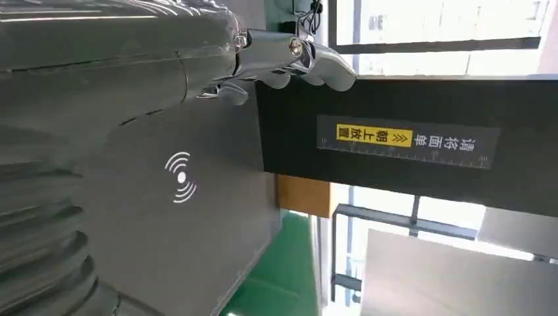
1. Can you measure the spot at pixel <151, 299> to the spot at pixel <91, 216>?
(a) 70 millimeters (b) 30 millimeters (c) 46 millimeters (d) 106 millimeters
(d)
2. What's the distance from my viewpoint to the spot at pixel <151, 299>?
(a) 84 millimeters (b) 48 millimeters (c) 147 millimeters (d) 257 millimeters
(d)
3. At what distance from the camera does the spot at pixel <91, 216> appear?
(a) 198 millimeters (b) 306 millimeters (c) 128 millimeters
(a)
